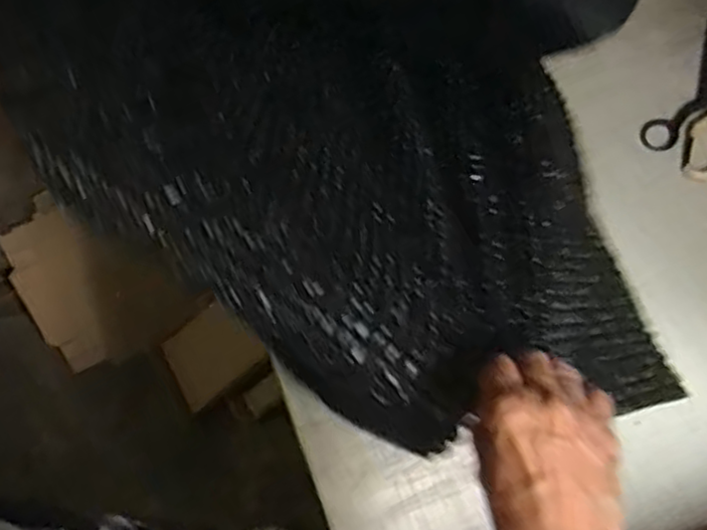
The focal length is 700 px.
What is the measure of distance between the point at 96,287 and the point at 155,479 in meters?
0.375

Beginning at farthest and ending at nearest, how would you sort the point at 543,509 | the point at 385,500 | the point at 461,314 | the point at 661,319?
the point at 661,319
the point at 385,500
the point at 461,314
the point at 543,509

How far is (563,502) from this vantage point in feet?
1.070

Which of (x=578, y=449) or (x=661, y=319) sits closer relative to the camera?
(x=578, y=449)

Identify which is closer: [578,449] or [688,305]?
[578,449]

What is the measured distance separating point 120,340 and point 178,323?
11.7 centimetres

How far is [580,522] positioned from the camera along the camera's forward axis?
0.322 metres

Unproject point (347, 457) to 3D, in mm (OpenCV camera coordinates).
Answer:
(-5, 154, 556)

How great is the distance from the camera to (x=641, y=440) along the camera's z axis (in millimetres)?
562

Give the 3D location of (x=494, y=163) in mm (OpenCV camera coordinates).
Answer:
(112, -81, 565)

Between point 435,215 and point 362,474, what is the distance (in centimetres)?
21.2

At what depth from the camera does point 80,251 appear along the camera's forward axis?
1291 millimetres

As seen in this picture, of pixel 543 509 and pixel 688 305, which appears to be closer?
pixel 543 509

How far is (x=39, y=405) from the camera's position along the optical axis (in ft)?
4.374

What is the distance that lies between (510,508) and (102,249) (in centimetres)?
110.9

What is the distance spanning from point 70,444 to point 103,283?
31.5cm

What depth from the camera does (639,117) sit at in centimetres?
68.5

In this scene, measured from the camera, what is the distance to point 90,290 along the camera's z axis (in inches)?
51.76

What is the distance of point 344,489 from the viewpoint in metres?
0.547

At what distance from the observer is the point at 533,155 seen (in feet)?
1.910

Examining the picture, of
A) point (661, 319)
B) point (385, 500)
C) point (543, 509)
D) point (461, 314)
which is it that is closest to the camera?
point (543, 509)

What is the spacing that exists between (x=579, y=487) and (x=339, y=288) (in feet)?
0.564

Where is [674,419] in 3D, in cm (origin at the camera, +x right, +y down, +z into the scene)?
(25.9, 12.5, 57.2)
